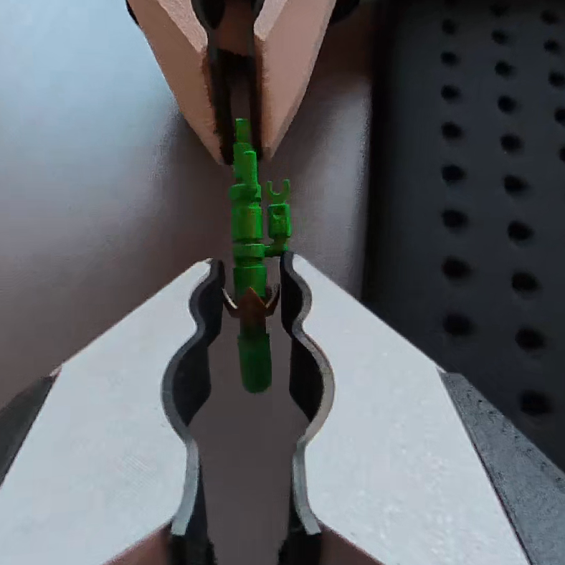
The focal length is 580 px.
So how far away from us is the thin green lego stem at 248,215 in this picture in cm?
13.9 cm
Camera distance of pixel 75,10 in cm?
26.8 cm
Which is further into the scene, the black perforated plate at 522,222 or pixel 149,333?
the black perforated plate at 522,222
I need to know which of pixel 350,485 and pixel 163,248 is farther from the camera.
pixel 163,248
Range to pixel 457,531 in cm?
6.9 cm
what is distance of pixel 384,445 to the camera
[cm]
8.1 cm
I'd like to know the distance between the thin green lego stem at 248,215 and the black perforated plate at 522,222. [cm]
11.8 cm
